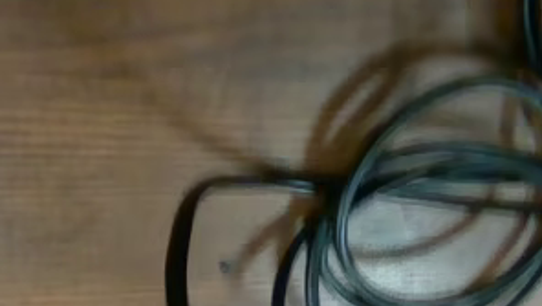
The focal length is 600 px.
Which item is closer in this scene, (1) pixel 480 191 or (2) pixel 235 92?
(2) pixel 235 92

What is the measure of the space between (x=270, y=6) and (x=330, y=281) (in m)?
0.08

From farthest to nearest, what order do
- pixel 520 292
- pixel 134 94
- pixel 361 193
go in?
1. pixel 520 292
2. pixel 361 193
3. pixel 134 94

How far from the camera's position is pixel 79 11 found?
0.12 meters

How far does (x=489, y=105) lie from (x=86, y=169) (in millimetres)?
99

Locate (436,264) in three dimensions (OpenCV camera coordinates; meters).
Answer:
(0.048, 0.033, 0.173)

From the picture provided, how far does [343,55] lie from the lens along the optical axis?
0.14 metres

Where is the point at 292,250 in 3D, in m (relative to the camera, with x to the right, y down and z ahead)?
(0.005, 0.026, 0.157)

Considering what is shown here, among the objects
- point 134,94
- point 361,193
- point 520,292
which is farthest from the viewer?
point 520,292

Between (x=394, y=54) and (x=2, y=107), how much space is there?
0.09 metres

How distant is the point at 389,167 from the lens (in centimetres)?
15.3

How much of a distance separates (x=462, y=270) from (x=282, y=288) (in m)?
0.06

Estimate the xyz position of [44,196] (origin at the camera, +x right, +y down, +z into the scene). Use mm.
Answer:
(-52, 10, 134)

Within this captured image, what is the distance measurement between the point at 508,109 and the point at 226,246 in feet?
0.26

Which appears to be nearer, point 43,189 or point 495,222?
point 43,189

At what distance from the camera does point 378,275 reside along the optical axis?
169 mm

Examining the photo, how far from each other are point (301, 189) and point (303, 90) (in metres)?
0.03

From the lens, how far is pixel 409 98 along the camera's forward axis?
0.15m

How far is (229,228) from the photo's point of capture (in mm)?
150

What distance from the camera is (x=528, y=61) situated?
0.15m

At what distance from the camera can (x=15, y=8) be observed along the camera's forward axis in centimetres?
11.6

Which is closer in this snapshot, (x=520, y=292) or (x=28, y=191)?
(x=28, y=191)

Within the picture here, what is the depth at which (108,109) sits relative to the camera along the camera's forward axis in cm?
12.9
